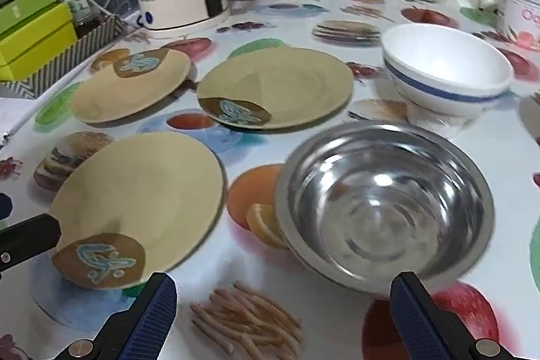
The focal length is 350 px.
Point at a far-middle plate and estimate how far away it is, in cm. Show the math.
Position in the image: (279, 86)
Endpoints: (199, 103), (352, 74)
Span in the image = sqrt((352 - 199)**2 + (103 - 74)**2) = 156 px
Real span ~ 14.8 cm
Depth = focal length * real span / span in the image = 350 * 14.8 / 156 = 33.2 cm
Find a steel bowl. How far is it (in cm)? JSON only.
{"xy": [372, 201], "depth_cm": 22.6}
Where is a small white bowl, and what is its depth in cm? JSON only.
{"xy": [448, 71], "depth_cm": 27.3}
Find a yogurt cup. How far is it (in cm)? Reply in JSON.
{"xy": [529, 13], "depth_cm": 35.9}
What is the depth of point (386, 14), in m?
0.481
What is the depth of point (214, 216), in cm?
22.3
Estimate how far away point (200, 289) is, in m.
0.203
